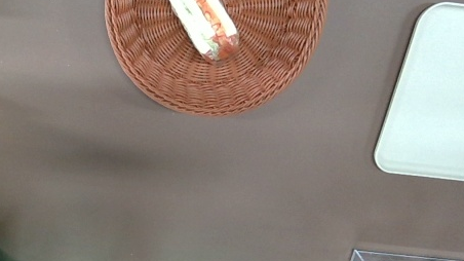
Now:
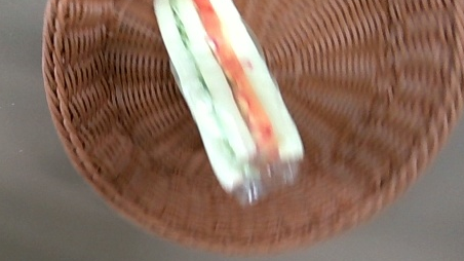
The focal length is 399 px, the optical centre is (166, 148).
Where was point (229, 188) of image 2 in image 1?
[205, 54]
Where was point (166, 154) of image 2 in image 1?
[174, 66]
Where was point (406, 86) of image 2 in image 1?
[299, 8]
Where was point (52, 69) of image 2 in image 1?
[110, 17]
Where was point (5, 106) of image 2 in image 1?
[79, 50]
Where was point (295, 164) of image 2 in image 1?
[234, 39]
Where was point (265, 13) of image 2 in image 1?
out of view
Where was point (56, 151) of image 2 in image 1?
[110, 74]
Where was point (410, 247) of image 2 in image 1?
[328, 112]
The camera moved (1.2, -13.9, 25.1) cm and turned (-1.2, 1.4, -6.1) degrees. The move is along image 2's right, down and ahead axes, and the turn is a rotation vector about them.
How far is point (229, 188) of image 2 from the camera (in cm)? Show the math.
Same point in image 1: (205, 54)
Lens distortion: small
With the camera's turn undone = (205, 54) rotated by (1.2, -1.4, 6.1) degrees = (206, 50)
Disparity in y = 50 - 188 = -138 px
Pixels from centre = 50 - 148 = -98 px
Depth = (focal length * move down - pixels from centre * move ahead) / disparity = (399 * (-13.9) - (-98) * 25.1) / (-138) = (-5546.1 - (-2459.8)) / (-138) = -3086.3 / (-138) = 22.4 cm
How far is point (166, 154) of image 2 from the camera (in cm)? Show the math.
Same point in image 1: (174, 66)
Lens distortion: small
With the camera's turn undone = (174, 66) rotated by (1.2, -1.4, 6.1) degrees = (173, 58)
Disparity in y = 58 - 154 = -96 px
Pixels from centre = 58 - 148 = -90 px
Depth = (focal length * move down - pixels from centre * move ahead) / disparity = (399 * (-13.9) - (-90) * 25.1) / (-96) = (-5546.1 - (-2259)) / (-96) = -3287.1 / (-96) = 34.2 cm
